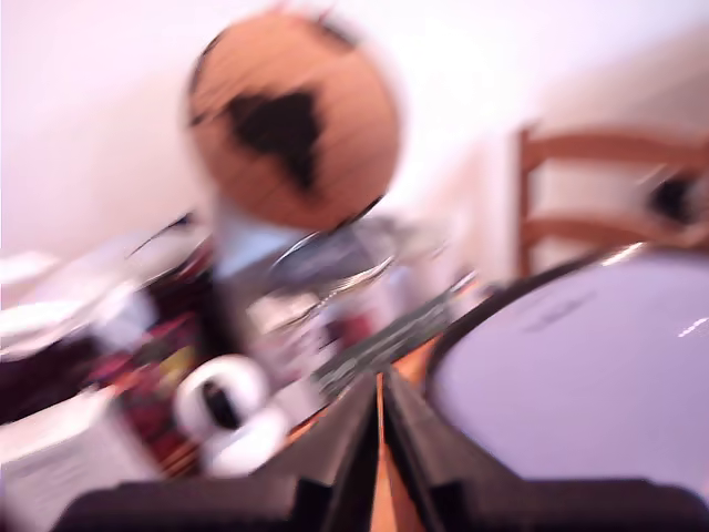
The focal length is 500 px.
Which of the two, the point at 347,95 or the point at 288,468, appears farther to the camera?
the point at 347,95

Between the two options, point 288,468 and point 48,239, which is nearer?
point 288,468

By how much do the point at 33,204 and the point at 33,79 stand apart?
0.457ft

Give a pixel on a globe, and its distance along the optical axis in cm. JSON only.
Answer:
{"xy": [294, 116], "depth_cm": 46.4}

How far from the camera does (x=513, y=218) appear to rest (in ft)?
2.936

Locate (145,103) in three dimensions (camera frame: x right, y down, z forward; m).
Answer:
(-0.262, -0.198, 0.619)

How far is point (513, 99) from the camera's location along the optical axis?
94.1cm

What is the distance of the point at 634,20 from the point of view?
1066 mm

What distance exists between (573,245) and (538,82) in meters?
0.350

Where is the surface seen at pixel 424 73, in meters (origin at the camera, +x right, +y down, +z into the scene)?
(0.108, -0.314, 0.826)

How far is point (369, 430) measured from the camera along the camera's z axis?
10.7 cm

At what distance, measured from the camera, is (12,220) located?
577mm

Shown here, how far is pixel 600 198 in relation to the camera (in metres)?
1.121

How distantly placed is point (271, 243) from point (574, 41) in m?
0.735

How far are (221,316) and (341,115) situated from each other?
0.928 feet

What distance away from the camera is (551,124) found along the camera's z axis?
3.318 ft

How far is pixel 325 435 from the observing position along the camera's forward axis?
94 mm

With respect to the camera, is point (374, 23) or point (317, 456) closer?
point (317, 456)
